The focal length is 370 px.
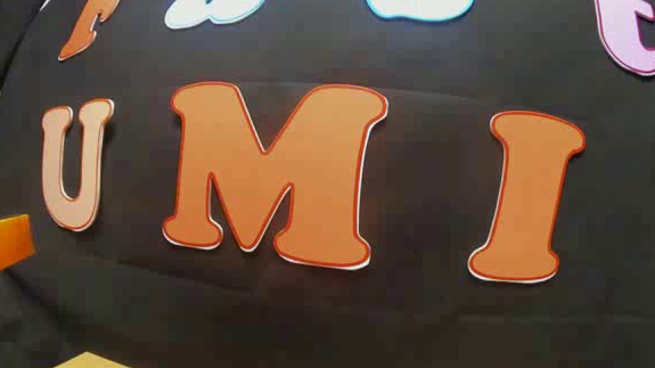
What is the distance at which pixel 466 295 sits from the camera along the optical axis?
51.0cm

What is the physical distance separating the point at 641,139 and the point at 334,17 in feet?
1.840

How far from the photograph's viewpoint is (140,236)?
1.985 feet

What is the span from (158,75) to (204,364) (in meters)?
0.637

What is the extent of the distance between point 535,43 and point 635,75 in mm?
205

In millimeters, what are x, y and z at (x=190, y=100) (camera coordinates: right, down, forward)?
(-227, -161, 564)

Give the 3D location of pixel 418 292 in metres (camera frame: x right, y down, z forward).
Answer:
(0.138, 0.186, 0.522)

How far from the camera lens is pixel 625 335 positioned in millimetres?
448

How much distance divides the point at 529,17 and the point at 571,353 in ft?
2.233

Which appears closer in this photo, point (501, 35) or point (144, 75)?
point (501, 35)

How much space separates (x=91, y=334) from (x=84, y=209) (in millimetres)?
359

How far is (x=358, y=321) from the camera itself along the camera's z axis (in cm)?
54.8

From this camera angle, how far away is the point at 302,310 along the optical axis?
56.2cm

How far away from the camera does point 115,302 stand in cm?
64.3

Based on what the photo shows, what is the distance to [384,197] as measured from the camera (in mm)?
512

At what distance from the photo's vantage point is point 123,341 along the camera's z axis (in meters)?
0.661

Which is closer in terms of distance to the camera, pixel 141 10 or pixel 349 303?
pixel 349 303

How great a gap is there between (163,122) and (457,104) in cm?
47.4

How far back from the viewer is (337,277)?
1.769 feet

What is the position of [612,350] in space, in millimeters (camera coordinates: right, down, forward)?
(529, 335, 458)

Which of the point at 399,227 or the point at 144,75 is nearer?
the point at 399,227
